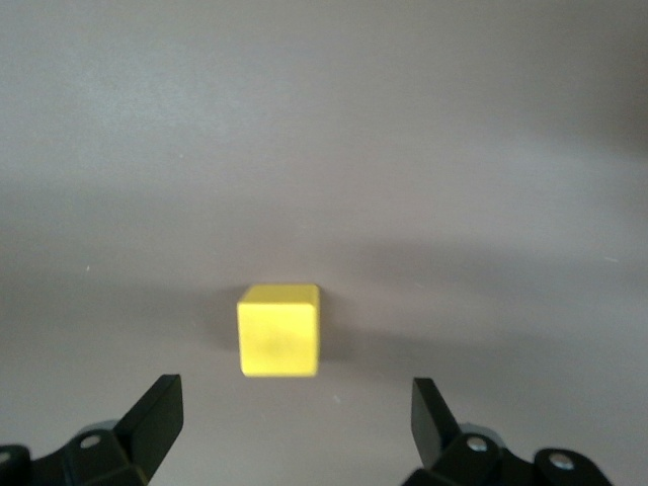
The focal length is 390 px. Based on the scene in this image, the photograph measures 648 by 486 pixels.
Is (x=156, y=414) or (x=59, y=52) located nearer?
(x=156, y=414)

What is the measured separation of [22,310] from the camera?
30.5cm

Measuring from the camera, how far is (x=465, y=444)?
0.10 meters

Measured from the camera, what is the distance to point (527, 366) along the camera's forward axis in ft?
0.99

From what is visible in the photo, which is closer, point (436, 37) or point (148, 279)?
point (436, 37)

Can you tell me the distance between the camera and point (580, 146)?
0.897ft

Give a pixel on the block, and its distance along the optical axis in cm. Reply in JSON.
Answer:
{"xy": [278, 329], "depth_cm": 24.9}

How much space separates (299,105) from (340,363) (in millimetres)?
196

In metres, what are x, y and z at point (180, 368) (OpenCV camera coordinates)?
(-0.116, 0.098, 0.310)

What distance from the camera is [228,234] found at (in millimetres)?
290

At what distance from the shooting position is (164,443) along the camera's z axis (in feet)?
0.44

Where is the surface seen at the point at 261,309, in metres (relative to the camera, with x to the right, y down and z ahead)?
(-0.041, 0.041, 0.248)

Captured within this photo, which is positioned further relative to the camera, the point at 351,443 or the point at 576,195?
the point at 351,443

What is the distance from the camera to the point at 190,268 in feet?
0.97

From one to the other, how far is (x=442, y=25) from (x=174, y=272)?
0.26m

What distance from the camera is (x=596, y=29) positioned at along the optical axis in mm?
260

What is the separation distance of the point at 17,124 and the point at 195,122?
0.13m

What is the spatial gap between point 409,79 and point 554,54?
99 millimetres
